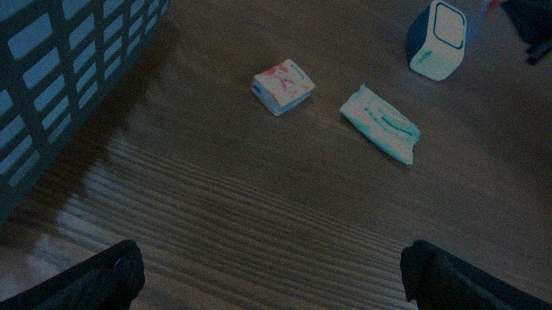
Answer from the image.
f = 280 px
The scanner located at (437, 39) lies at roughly 0.503 meters from the camera.
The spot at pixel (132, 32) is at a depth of 0.251 meters.
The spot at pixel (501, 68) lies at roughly 0.675 meters from the camera.
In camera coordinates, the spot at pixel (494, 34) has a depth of 0.616 meters.
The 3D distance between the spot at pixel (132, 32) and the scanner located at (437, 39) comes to 0.501 meters.
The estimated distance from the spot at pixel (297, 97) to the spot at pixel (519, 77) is 0.676 meters.
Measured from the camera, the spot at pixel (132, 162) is 0.266 meters away.
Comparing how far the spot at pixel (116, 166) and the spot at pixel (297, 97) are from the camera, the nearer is the spot at pixel (116, 166).
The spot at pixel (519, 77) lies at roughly 0.686 meters from the camera.
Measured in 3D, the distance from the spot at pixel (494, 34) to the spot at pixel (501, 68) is 0.104 meters.
